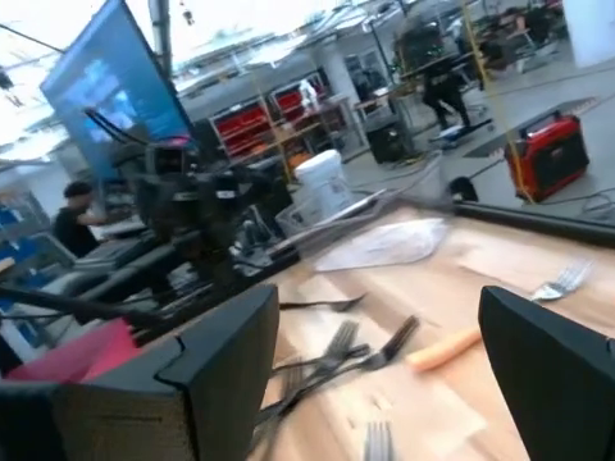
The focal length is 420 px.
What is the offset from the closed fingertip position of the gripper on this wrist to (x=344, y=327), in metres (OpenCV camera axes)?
(0.023, 0.090, 0.355)

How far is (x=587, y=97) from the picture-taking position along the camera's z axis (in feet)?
11.653

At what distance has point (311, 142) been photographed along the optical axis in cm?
480.9

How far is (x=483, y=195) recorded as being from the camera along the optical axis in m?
2.675

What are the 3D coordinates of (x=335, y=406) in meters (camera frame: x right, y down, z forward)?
(0.024, 0.152, 0.355)

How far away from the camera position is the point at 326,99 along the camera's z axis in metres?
4.765

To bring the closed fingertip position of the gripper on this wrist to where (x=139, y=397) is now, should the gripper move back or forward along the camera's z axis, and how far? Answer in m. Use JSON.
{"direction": "back", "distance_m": 0.060}

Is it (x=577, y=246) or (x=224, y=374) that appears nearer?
(x=224, y=374)

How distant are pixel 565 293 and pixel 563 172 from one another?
2.661 m

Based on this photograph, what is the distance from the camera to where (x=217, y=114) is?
4.540 meters

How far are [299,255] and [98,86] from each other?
2.956ft

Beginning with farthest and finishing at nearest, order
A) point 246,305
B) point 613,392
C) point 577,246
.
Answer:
point 577,246 > point 246,305 > point 613,392

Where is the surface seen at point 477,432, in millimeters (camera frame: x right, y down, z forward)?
(116, 138, 272)

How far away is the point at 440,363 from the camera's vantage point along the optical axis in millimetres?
346

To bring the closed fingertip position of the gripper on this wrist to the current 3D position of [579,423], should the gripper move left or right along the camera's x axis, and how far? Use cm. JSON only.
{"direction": "right", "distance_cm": 2.6}

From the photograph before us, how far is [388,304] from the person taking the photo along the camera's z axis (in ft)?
1.541

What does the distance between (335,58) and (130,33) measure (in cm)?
403.7

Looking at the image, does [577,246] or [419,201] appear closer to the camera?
[577,246]

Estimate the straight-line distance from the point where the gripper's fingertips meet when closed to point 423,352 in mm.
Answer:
278

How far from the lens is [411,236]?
61.1 centimetres

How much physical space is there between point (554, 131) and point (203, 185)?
2.621m

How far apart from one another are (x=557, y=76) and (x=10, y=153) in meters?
5.864

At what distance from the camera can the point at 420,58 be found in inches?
165.09

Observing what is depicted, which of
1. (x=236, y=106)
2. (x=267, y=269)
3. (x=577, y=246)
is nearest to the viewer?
(x=577, y=246)

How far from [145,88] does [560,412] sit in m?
1.209

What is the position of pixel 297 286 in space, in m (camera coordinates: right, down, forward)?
(-0.013, 0.083, 0.622)

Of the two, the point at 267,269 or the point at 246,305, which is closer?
the point at 246,305
